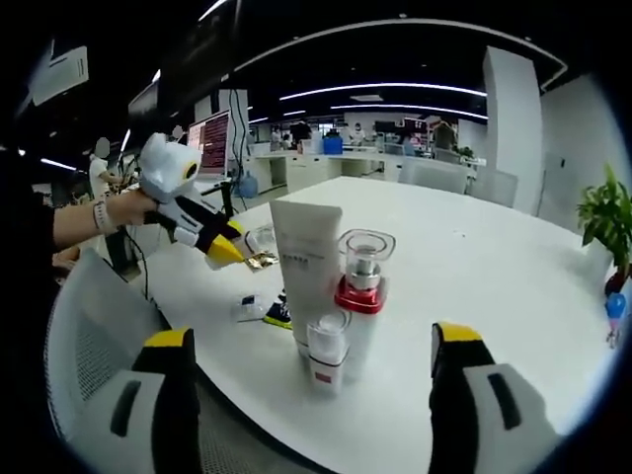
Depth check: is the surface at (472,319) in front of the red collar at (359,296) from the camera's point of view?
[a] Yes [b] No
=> [b]
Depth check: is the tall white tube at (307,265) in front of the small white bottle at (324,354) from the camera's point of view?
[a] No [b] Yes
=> [a]
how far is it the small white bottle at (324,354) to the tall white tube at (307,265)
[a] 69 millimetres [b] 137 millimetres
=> [a]
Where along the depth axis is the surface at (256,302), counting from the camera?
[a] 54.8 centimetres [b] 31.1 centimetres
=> [b]
